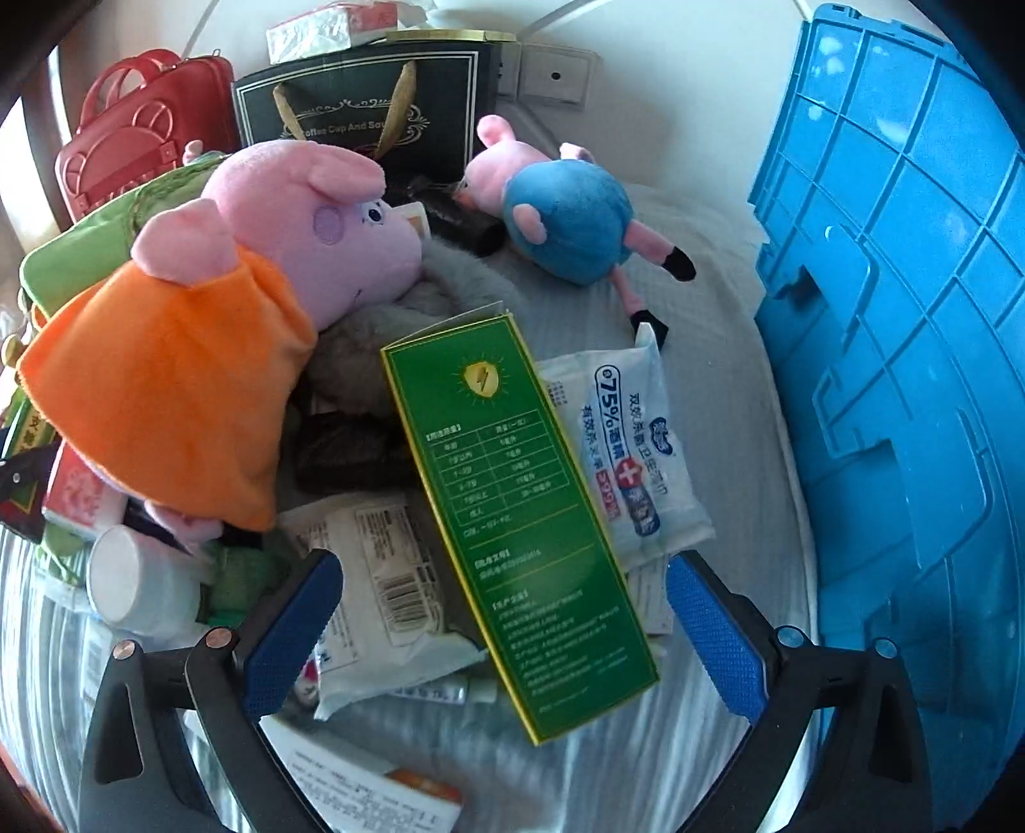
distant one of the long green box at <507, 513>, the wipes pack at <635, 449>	the wipes pack
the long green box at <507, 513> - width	0.05 m
